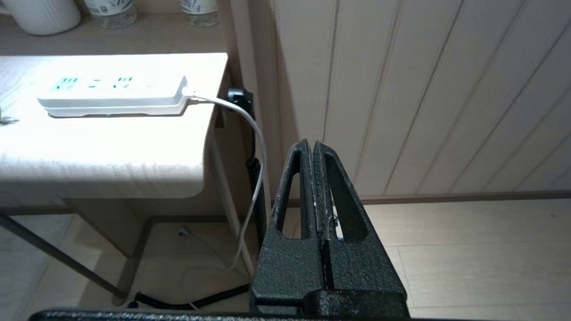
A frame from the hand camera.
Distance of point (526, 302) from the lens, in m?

0.914 m

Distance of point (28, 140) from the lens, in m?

0.300 m

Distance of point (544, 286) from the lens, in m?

0.939 m

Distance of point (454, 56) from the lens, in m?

0.668 m

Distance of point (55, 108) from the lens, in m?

0.321 m

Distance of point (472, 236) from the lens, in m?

1.050 m

